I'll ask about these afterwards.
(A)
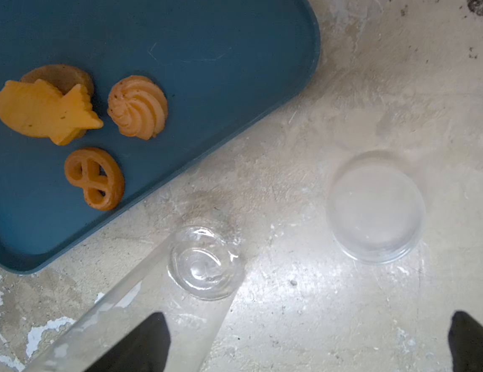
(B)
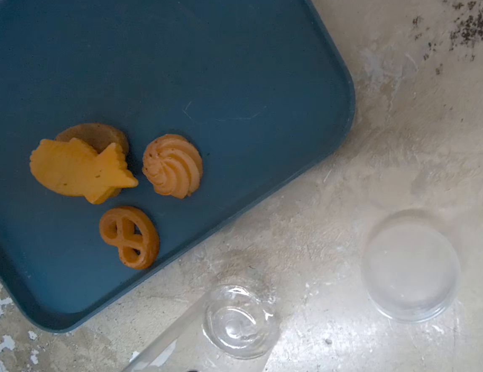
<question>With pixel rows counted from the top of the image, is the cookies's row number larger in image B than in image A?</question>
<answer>yes</answer>
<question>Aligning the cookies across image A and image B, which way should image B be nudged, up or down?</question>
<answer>up</answer>
